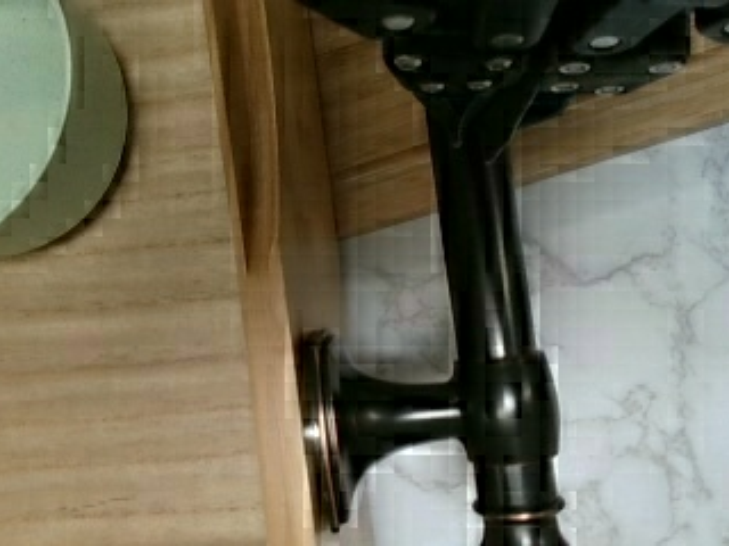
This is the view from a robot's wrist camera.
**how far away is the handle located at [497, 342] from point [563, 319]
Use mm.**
Just about 86 mm.

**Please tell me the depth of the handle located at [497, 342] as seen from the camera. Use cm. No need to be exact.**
Around 20 cm.

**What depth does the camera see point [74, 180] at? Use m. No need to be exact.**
0.25 m, roughly.

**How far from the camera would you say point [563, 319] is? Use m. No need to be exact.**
It's about 0.28 m away.

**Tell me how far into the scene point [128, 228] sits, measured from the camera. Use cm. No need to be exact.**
Around 29 cm.

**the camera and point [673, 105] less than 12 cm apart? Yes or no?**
no

